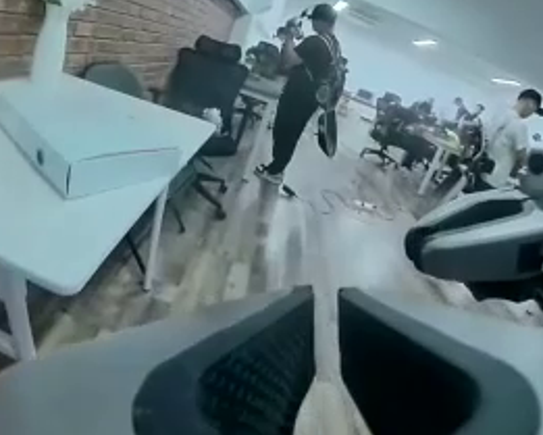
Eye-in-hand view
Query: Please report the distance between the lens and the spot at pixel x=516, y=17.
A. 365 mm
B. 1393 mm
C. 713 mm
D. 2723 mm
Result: D
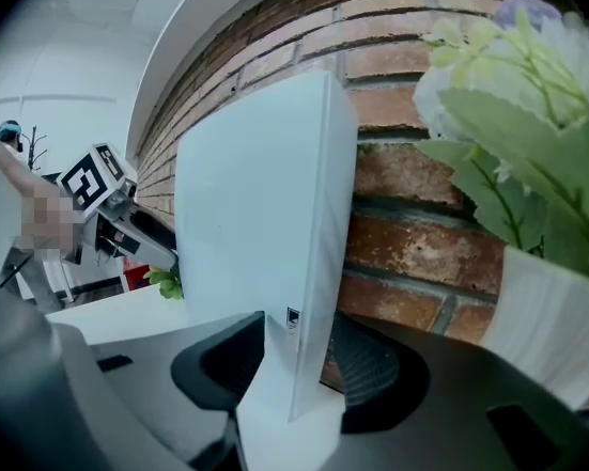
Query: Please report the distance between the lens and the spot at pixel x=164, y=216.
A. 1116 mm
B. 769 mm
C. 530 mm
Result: C
